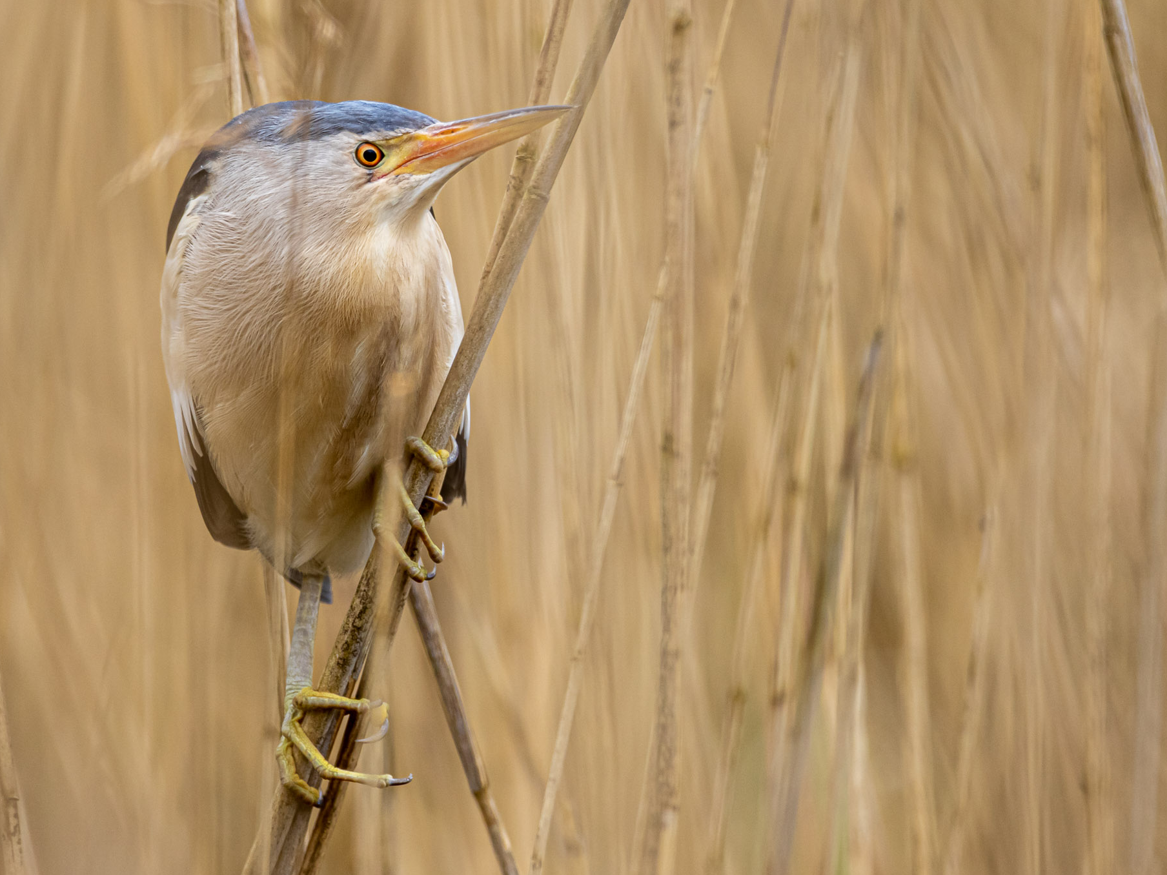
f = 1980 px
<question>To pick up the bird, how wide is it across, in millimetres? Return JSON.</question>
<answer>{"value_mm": 67}</answer>
